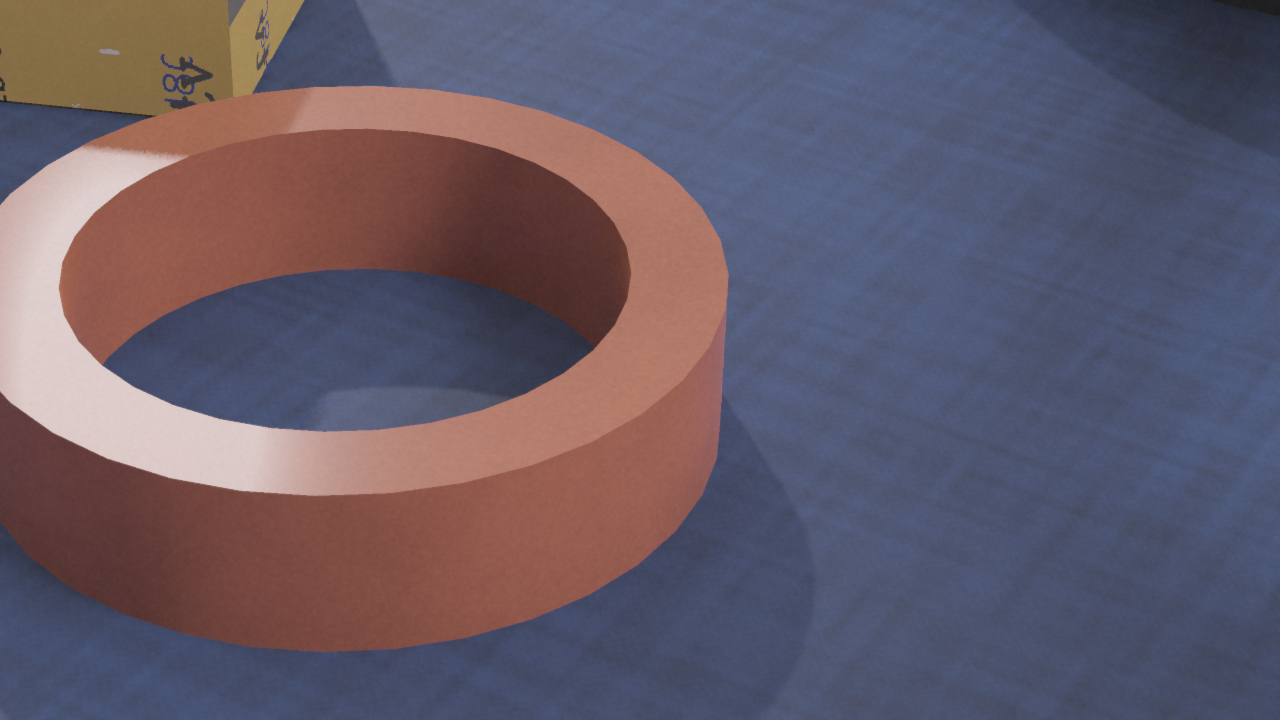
far object the spot at pixel (557, 672) vs the spot at pixel (156, 365): The spot at pixel (156, 365)
depth reading for the spot at pixel (73, 158): 0.389m
closer to viewer the spot at pixel (127, 93) vs the spot at pixel (304, 387): The spot at pixel (304, 387)
the spot at pixel (226, 243) observed depth: 0.402m
the spot at pixel (49, 160) camera depth: 0.436m
the spot at pixel (73, 158) to the spot at pixel (156, 365) dist: 0.032m
